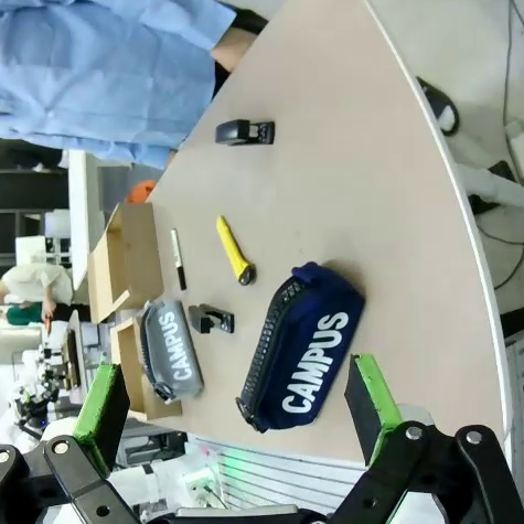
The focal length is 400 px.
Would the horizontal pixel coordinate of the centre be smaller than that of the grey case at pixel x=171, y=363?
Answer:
No.
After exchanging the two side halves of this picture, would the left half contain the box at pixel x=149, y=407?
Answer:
No.
